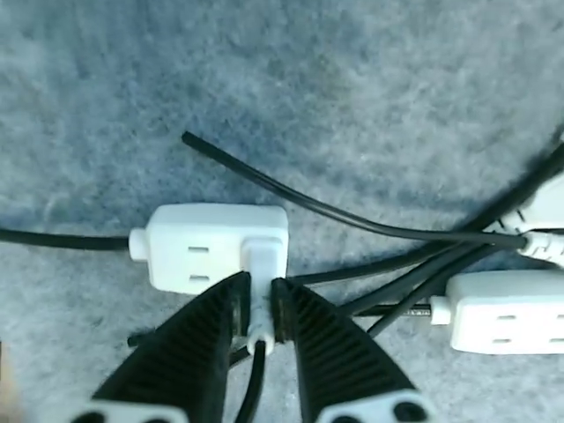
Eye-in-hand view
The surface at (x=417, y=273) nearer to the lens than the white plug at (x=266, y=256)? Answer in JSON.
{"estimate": false}
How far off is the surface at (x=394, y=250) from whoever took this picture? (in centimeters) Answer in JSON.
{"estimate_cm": 17.8}
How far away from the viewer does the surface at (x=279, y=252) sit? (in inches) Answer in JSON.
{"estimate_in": 6.1}
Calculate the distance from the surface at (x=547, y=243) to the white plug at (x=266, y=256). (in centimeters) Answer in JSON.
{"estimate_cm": 11.4}
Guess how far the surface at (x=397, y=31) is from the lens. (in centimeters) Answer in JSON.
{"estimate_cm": 14.0}
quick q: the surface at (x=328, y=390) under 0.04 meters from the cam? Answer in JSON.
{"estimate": false}
